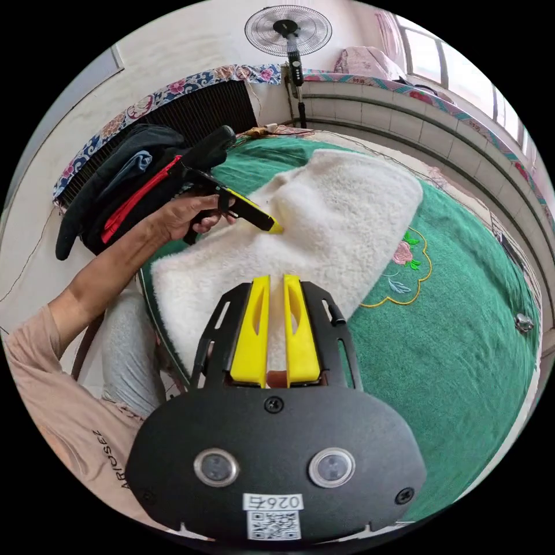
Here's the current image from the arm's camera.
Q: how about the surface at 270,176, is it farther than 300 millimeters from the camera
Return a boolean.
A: True
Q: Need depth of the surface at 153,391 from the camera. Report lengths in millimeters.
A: It's 236 millimeters away.
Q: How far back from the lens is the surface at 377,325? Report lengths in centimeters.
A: Maybe 21.3 centimeters.
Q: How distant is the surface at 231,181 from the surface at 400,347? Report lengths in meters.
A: Straight line: 0.594 meters.
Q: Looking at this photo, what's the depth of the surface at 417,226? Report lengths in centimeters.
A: Looks like 26.7 centimeters.
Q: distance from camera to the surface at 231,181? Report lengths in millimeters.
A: Close to 452 millimeters.
